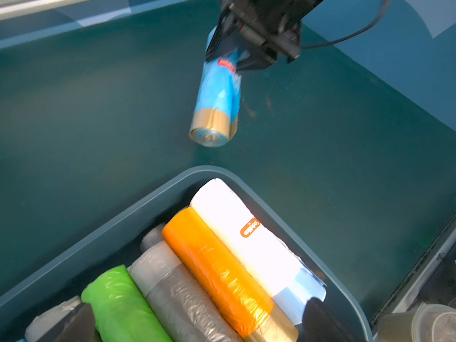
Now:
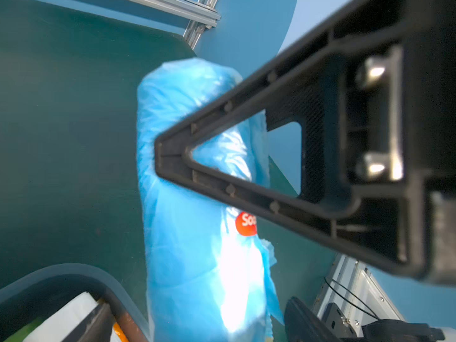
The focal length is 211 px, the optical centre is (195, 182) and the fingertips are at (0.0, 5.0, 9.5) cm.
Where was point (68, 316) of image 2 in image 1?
[213, 191]
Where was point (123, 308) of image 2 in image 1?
[244, 192]
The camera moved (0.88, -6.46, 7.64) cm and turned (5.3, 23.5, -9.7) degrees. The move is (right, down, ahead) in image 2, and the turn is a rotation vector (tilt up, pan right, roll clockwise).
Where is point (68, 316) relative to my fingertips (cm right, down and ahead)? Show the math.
Match in image 1: (213, 191)
Lens distortion: small, but non-square pixels can throw off triangulation
Depth ≈ 13.7 cm
Right of the camera ≈ -8.2 cm
Down from the camera ≈ 8.1 cm
From the fingertips = (right, down, depth) - fingertips = (-8.2, 8.1, 13.7) - (0.0, 5.0, 9.5) = (-8.2, 3.1, 4.2) cm
Between the fingers? no
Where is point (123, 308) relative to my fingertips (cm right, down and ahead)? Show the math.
Match in image 1: (244, 192)
Lens distortion: small, but non-square pixels can throw off triangulation
Depth ≈ 16.6 cm
Right of the camera ≈ -5.6 cm
Down from the camera ≈ 9.2 cm
From the fingertips = (right, down, depth) - fingertips = (-5.6, 9.2, 16.6) - (0.0, 5.0, 9.5) = (-5.6, 4.2, 7.1) cm
Between the fingers? no
